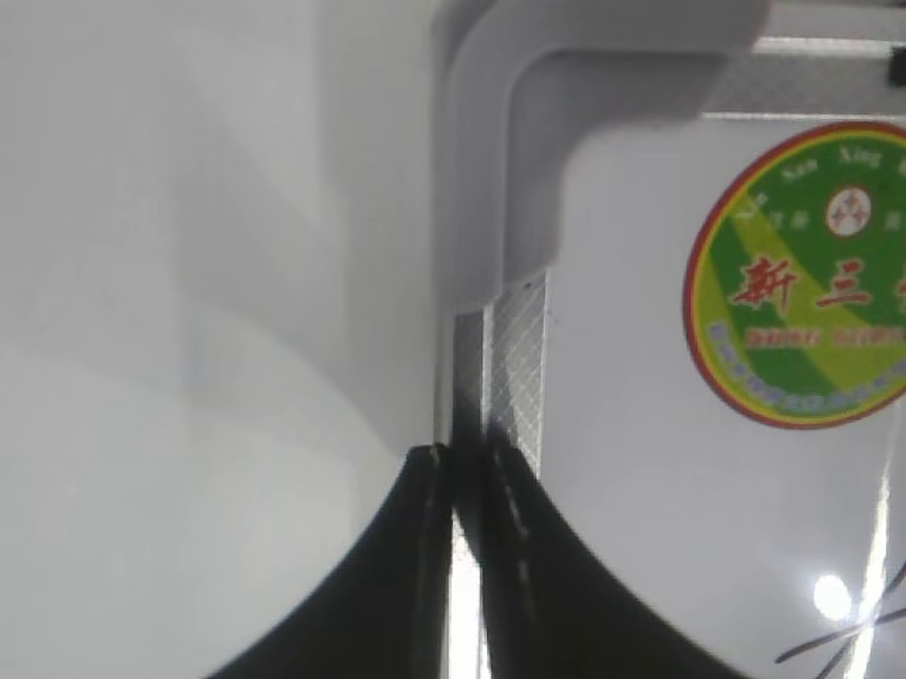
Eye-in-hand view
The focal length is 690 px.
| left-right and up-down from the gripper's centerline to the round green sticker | 5.7 cm to the right, 3.4 cm up |
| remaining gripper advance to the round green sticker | 1.7 cm |
